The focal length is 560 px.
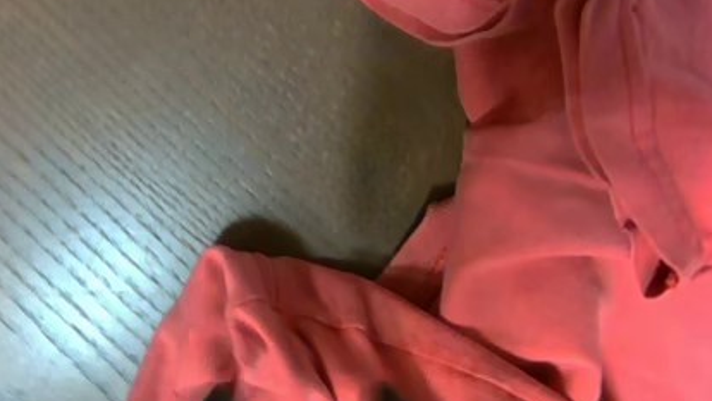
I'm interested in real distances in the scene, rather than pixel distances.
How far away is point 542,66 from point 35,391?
200mm

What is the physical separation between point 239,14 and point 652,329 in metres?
0.183

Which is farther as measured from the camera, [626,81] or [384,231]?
[384,231]

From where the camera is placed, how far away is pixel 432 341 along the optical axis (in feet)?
0.564

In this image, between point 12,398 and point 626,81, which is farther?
point 12,398

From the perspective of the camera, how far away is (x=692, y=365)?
215 millimetres

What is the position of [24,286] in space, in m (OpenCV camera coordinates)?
(-0.115, 0.030, 0.183)

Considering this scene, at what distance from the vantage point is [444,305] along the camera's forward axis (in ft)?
0.581

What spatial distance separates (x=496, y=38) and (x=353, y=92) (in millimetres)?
47

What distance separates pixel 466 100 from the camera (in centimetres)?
17.9

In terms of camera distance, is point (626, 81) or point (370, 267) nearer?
point (626, 81)

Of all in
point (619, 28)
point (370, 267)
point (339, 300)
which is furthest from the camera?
point (370, 267)

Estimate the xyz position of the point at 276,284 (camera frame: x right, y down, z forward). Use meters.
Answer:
(-0.025, 0.026, 0.174)

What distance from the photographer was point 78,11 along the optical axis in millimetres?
172

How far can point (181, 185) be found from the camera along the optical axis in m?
0.184

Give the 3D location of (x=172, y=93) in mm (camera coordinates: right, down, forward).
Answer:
(-60, -35, 180)

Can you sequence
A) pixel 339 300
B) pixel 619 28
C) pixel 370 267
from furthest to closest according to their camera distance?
pixel 370 267, pixel 339 300, pixel 619 28

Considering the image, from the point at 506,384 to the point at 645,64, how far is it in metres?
0.099

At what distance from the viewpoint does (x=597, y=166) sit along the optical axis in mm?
167

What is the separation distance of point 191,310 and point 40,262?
0.059 metres

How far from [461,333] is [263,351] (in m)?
0.062

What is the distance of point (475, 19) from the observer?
0.545 feet

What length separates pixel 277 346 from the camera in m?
0.160
